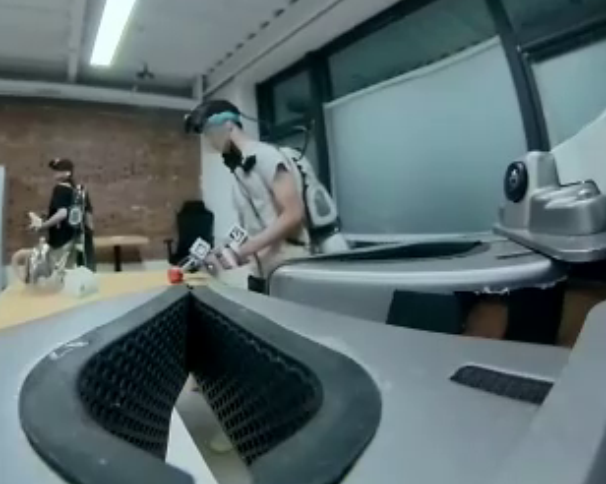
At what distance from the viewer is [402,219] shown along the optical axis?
2520mm

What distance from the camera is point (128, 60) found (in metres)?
2.52

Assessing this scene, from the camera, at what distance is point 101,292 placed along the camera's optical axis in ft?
3.67

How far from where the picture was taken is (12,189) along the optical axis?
2.28m

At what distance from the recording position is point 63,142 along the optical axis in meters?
2.62

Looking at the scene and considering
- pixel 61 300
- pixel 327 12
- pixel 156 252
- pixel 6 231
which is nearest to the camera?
pixel 61 300

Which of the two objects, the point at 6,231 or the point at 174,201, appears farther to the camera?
the point at 174,201

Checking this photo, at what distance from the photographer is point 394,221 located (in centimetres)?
256.9

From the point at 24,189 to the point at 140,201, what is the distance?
4.878 feet

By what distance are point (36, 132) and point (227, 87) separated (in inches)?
98.40

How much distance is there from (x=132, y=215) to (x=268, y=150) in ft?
9.60

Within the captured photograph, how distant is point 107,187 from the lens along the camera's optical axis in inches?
121.99

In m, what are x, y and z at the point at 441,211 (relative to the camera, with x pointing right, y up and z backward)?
(1.018, 0.177, -2.295)

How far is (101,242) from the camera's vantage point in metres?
2.71

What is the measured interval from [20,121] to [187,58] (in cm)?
224.8

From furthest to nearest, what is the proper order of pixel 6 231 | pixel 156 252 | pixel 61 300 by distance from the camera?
pixel 156 252 > pixel 6 231 > pixel 61 300

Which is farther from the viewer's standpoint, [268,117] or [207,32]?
[268,117]

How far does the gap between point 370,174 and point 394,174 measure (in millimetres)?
217

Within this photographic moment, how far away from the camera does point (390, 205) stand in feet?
8.41

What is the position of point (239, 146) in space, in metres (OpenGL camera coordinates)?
(-0.266, 0.412, -1.252)

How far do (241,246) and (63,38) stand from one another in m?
2.82

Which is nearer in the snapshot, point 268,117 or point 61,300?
point 61,300

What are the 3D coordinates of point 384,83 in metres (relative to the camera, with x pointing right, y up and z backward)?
(0.742, 1.221, -2.314)
